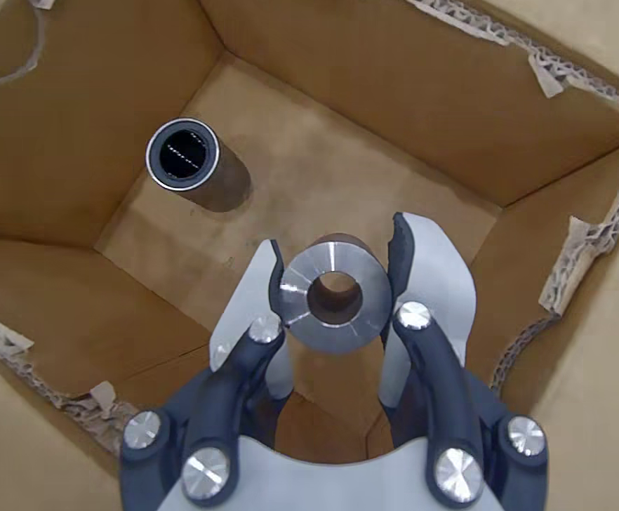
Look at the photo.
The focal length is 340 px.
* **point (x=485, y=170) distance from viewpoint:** 9 in
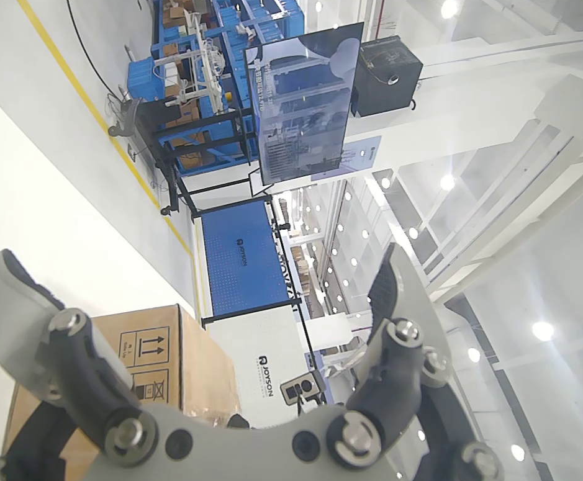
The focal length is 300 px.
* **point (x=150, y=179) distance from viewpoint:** 102 in
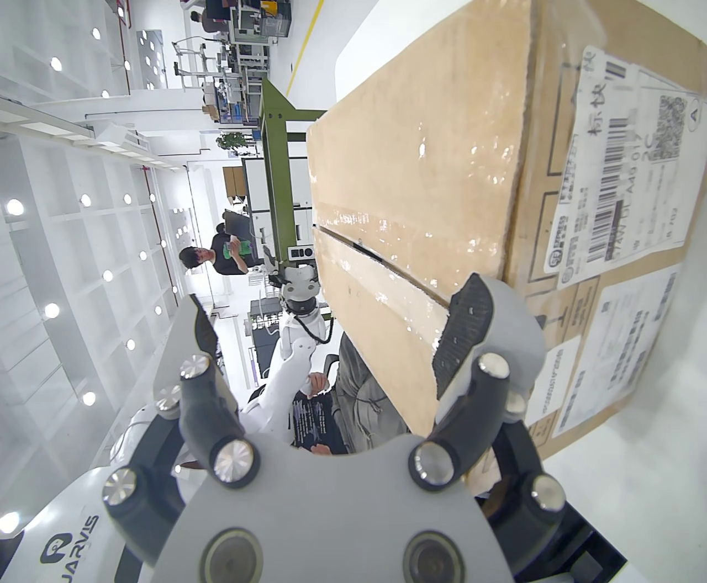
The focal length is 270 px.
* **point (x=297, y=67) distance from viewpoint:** 123 in
